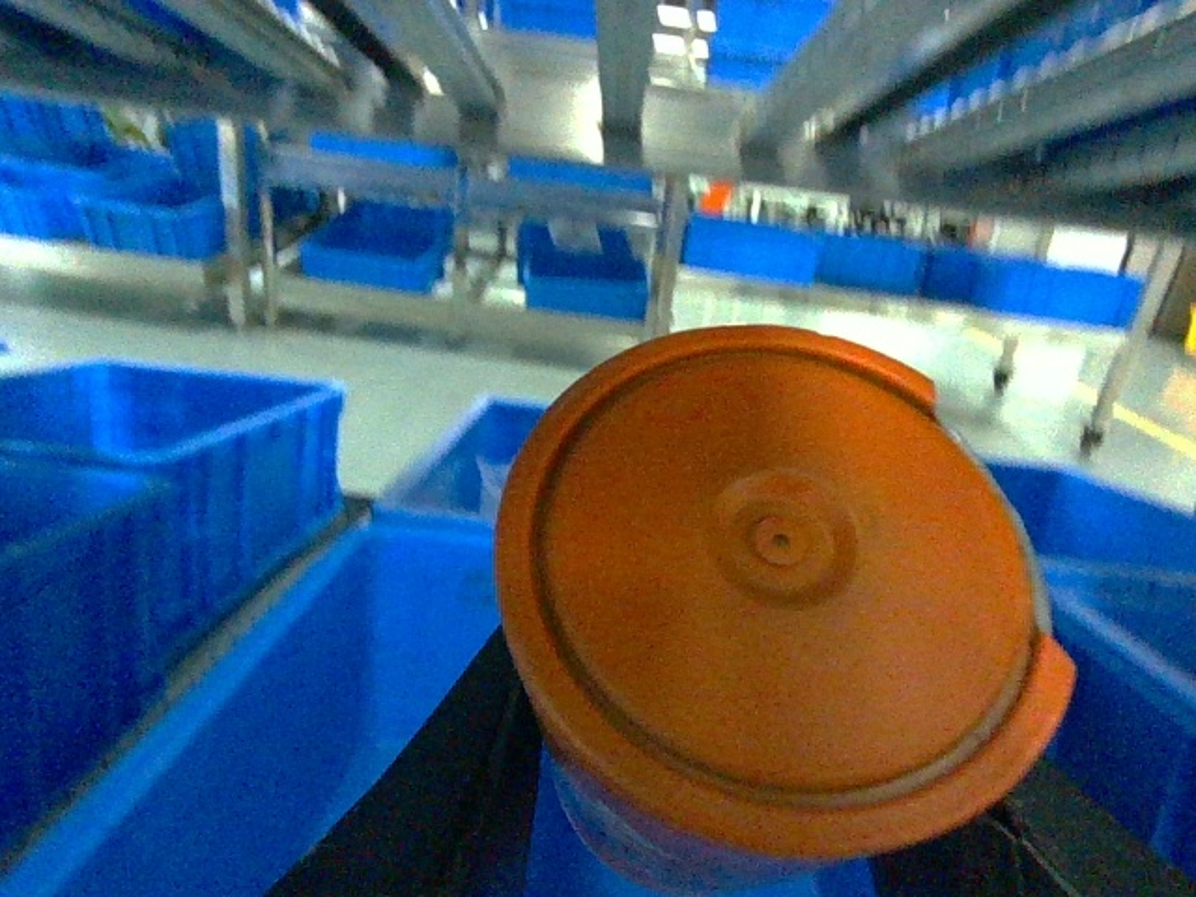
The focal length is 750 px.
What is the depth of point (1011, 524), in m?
0.065
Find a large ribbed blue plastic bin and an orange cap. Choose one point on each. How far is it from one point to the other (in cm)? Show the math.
Large ribbed blue plastic bin: pixel (243, 443), depth ≈ 68.7 cm
Orange cap: pixel (770, 587), depth ≈ 6.3 cm
Gap in the image plane ≈ 35.3 cm
Depth gap = 68.7 - 6.3 = 62.4 cm
Straight-line distance = sqrt(gap in the image plane^2 + depth gap^2) = sqrt(35.3^2 + 62.4^2) = 71.7 cm
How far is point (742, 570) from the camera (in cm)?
6.3
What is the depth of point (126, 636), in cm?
49.6
